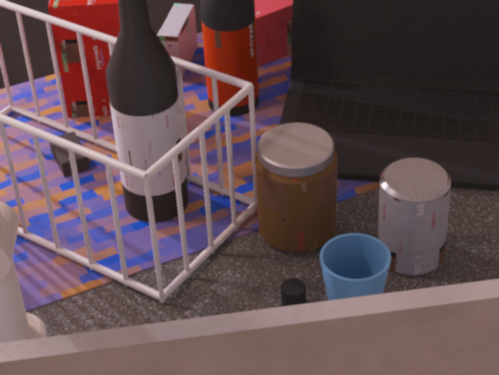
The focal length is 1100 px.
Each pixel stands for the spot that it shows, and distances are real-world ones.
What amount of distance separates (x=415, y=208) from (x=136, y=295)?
31.4cm

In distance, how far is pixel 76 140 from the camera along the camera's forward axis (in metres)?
1.373

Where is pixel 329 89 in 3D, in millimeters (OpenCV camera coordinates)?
(106, -130, 1455)

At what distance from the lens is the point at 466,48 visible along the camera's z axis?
56.06 inches

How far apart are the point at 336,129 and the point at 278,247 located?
9.00 inches

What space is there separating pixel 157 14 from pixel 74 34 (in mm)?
474

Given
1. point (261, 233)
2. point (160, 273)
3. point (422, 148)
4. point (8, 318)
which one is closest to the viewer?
point (8, 318)

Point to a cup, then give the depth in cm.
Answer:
(354, 265), 114.7 cm

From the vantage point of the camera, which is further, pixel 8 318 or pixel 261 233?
pixel 261 233

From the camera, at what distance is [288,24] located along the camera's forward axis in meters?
1.520

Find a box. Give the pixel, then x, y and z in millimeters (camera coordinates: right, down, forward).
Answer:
(94, 51), at (-196, -172, 1388)

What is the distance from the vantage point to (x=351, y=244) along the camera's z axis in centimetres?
113.4

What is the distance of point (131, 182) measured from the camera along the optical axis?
1.247 m

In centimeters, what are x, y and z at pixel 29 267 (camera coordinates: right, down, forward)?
(-24.6, 8.9, 122.4)

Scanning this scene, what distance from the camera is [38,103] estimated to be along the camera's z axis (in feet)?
4.857

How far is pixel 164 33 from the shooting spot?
1475 millimetres

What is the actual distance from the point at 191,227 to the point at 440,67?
0.416 meters

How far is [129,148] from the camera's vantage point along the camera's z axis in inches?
47.80

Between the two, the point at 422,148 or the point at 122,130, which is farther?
the point at 422,148
